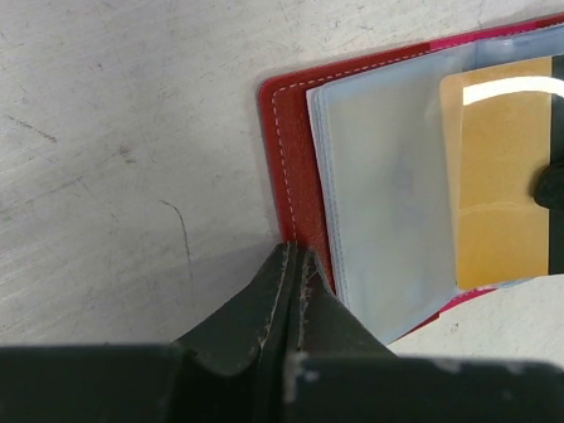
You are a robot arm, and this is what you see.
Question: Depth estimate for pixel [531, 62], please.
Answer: ~0.149 m.

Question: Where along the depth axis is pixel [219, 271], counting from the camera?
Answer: ~0.146 m.

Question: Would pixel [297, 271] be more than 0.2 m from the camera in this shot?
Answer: Nope.

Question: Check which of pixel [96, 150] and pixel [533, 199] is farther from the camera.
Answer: Pixel [533, 199].

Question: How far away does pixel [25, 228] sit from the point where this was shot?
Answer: ~0.120 m.

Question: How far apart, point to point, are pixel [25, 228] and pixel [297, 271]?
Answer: ~0.065 m.

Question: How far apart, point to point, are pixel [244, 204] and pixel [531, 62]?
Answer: ~0.099 m.

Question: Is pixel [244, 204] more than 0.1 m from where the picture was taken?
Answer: Yep.

